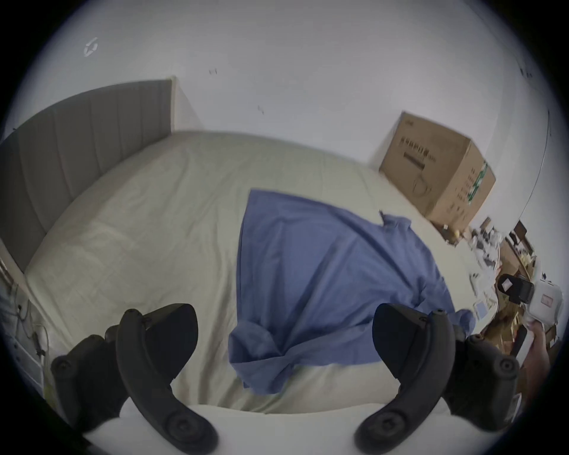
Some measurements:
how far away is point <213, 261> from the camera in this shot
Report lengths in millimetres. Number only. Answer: 265
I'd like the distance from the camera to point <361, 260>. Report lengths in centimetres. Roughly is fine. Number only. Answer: 34
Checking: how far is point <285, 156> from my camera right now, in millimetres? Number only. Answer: 738
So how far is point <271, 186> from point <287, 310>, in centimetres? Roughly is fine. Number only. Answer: 36
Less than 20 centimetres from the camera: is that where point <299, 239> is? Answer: no
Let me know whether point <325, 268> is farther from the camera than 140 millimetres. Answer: yes
